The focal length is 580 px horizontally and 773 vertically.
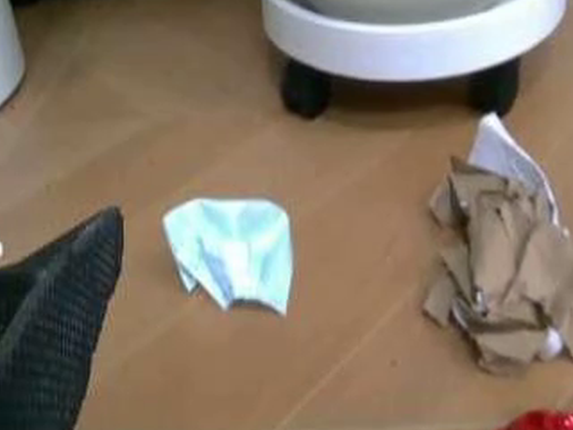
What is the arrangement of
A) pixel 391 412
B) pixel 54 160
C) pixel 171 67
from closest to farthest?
pixel 391 412, pixel 54 160, pixel 171 67

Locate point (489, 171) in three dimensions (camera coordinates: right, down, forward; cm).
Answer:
(19.1, -3.1, 53.3)

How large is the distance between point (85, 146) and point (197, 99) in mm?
158

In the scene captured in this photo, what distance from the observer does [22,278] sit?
0.094 m

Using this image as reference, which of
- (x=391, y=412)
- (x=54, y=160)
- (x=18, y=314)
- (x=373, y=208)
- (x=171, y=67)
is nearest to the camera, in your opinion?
(x=18, y=314)

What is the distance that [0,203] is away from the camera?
0.708m

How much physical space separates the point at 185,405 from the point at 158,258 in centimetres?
15.9

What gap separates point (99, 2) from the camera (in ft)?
3.755

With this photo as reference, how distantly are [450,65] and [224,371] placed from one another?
1.145 ft

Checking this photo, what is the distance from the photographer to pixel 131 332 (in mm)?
533

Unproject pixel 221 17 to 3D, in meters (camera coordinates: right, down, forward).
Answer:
(-0.113, -0.258, 1.009)

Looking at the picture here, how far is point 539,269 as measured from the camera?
451 mm

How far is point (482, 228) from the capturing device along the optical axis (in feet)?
1.563

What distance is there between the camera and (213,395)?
47.2 cm

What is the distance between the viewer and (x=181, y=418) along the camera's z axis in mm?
463

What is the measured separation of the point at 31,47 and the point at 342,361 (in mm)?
802

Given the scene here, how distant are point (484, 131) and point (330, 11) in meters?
0.220

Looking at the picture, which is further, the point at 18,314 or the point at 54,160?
the point at 54,160

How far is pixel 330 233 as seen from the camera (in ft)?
1.930

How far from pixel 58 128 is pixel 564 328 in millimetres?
675

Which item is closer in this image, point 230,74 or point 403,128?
point 403,128

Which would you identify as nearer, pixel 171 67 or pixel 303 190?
pixel 303 190

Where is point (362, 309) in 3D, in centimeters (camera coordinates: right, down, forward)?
(6.8, 6.3, 51.2)
